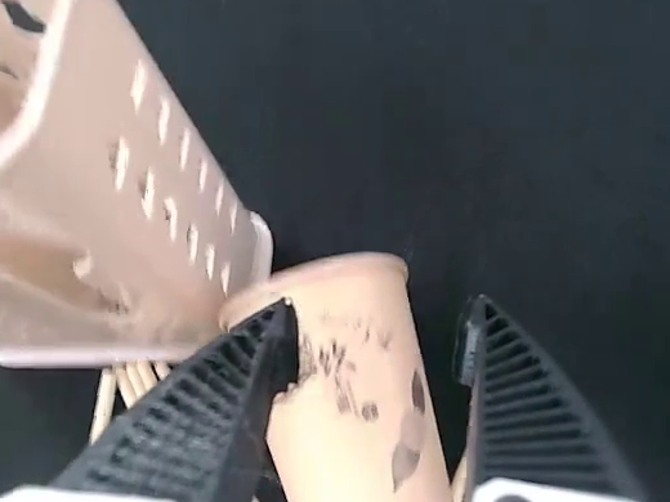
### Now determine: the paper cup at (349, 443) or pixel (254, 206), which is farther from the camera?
pixel (254, 206)

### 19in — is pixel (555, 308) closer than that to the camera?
yes

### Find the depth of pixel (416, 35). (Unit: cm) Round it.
~30cm

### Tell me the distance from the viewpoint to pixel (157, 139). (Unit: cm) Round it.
~17cm

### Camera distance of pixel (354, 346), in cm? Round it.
~18cm

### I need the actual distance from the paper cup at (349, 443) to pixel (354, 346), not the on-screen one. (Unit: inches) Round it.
~1in

